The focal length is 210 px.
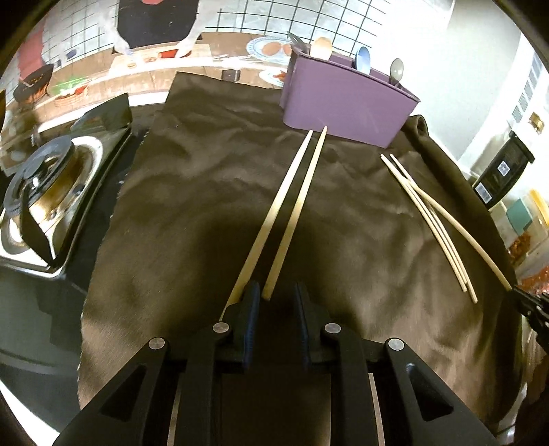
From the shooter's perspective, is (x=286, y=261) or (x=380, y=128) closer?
(x=286, y=261)

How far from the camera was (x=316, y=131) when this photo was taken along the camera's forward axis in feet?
0.844

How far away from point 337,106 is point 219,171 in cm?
17.3

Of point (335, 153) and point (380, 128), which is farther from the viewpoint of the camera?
point (380, 128)

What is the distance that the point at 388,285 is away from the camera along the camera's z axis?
148 millimetres

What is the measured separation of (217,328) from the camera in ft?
0.245

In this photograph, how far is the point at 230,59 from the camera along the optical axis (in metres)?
0.272

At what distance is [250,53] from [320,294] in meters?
0.385

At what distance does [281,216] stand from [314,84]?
0.169m

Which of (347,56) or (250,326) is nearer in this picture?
(250,326)

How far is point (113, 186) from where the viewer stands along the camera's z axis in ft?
0.485

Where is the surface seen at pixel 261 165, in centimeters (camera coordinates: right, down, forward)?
(-1.3, -6.2, 19.1)

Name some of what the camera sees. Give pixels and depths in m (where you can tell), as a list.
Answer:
- purple utensil holder (343, 100): 0.217 m
- gas stove (38, 192)
- brown cloth (192, 192): 0.157 m

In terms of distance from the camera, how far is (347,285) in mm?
142

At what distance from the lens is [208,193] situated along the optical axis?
0.161 meters

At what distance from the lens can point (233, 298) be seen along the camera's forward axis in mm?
121

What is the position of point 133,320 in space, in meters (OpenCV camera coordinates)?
(-0.081, 0.051, 0.093)

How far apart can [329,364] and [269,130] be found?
0.769ft
